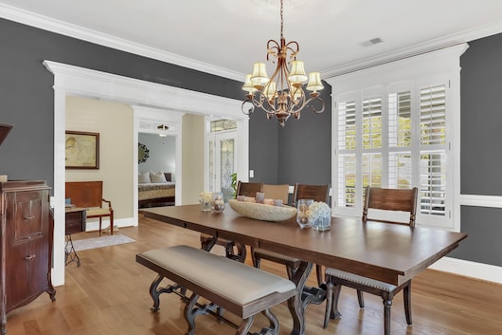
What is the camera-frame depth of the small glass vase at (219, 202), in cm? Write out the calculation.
Edges: (217, 192), (218, 213)
True span parallel to the image plane ≈ 18.3 cm
Span in pixels = √((218 - 217)² + (213 - 192)²) = 21 px
Focal length ≈ 310 px
Depth = focal length · true span / span in pixels = 310 · 18.3 / 21 = 270.1 cm
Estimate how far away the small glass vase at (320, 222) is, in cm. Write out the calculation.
Edges: (311, 223), (331, 223)
True span parallel to the image plane ≈ 12.3 cm
Span in pixels = 331 - 311 = 20 px
Depth = focal length · true span / span in pixels = 310 · 12.3 / 20 = 190.7 cm
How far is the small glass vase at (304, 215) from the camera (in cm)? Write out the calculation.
Edges: (306, 199), (301, 228)
True span parallel to the image plane ≈ 19.8 cm
Span in pixels = √((306 - 301)² + (228 - 199)²) = 29 px
Depth = focal length · true span / span in pixels = 310 · 19.8 / 29 = 211.7 cm
